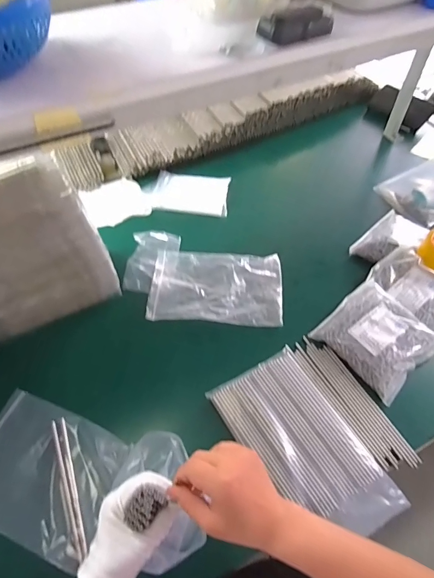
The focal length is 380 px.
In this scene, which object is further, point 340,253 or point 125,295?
point 340,253

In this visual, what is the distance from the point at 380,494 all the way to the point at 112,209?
0.860m

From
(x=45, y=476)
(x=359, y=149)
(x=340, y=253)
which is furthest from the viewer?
(x=359, y=149)

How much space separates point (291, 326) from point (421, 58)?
2.617 ft

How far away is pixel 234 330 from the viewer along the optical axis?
77.7 centimetres

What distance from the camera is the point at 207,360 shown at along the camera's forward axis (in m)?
0.773

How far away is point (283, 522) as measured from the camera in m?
0.349

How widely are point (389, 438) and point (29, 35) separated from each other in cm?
78.2

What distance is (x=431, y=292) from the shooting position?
0.765 m

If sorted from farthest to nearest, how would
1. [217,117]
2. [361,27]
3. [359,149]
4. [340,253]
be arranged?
[359,149]
[217,117]
[340,253]
[361,27]

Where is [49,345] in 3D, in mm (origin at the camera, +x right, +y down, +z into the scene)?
(-357, 121, 802)

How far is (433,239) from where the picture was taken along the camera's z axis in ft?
2.629

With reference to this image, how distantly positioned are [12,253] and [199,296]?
1.212ft

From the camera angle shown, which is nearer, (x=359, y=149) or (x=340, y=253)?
(x=340, y=253)

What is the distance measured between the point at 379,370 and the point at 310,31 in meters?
0.559

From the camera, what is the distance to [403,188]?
986 mm

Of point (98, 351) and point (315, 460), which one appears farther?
point (98, 351)

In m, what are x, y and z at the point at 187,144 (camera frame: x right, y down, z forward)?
(-0.082, -0.408, 1.061)

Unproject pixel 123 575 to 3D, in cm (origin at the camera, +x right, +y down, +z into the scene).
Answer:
(-9.1, 27.8, 36.5)

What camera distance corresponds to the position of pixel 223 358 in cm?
76.7

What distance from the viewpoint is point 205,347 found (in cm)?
77.9

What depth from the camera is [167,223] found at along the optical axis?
988 millimetres

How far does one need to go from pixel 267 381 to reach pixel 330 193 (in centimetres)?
65.7
